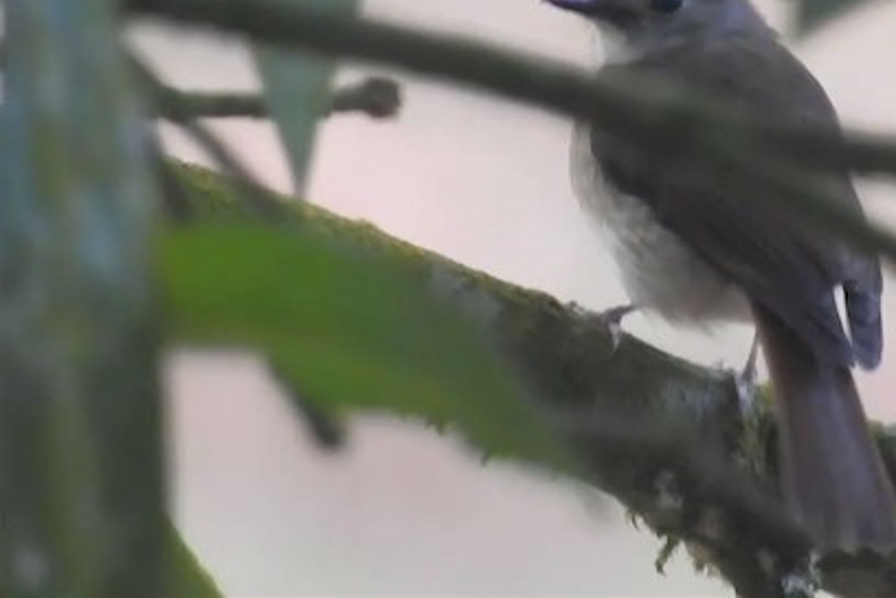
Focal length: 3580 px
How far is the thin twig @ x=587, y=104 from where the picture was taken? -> 51.1 centimeters
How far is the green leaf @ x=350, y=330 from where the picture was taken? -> 49.8 centimeters
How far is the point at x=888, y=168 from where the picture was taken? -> 51.8 centimeters
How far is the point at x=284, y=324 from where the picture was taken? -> 49.9 centimeters
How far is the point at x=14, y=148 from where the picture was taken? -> 49.3 centimeters
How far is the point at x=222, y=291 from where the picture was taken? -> 50.0 centimeters
